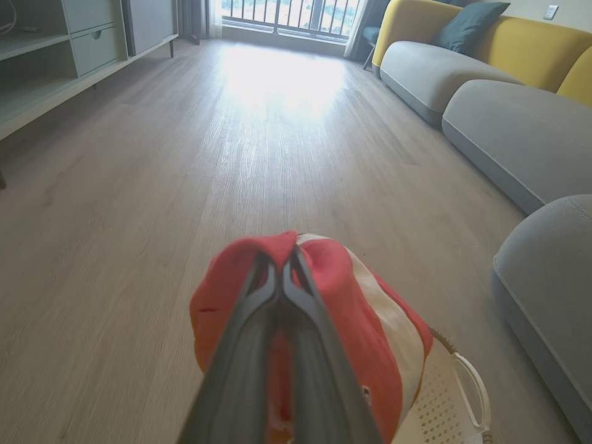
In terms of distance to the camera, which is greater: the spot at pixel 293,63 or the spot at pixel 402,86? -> The spot at pixel 293,63
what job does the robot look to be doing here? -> It seems to be picking up clothes or cloth and moving them to or from a laundry basket.
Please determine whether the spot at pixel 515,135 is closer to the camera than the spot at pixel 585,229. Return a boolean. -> False
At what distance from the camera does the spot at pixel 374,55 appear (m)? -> Around 2.75 m
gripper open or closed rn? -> Closed, pinching the fabric
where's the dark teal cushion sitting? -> It's on the grey and yellow sofa, towards the far end.
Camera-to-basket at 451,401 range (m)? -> Around 0.48 m
